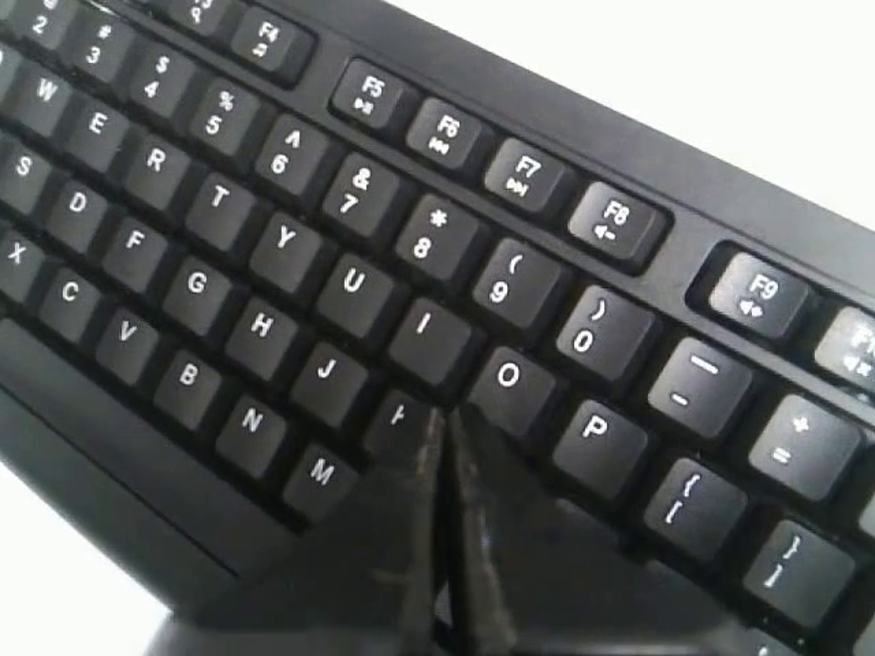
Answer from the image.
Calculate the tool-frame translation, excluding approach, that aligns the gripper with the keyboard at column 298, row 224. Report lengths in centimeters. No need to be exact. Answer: Left: 3cm / up: 4cm
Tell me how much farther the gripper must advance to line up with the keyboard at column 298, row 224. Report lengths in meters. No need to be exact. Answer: 0.04m
